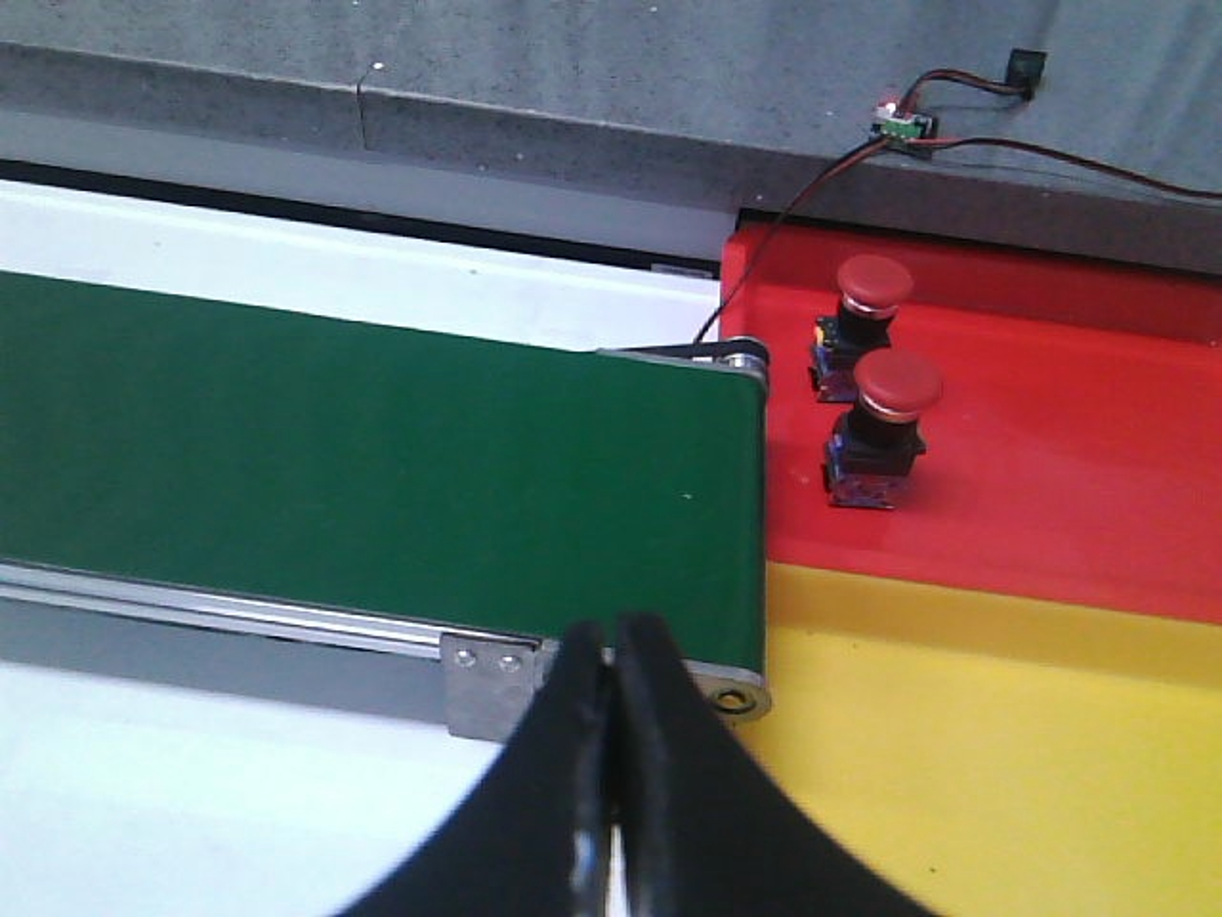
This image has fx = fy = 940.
Q1. Distance from the red tray at 1066,486 to the round red button at 898,381?
A: 134 mm
B: 66 mm
A1. A

Q2. How wide does the hand have to open to take the round red button at 898,381?
A: 36 mm
B: 55 mm
A2. A

Q3. Which sits in front relative to the camera, the round red button at 898,381 or the red tray?
A: the round red button
B: the red tray
A3. A

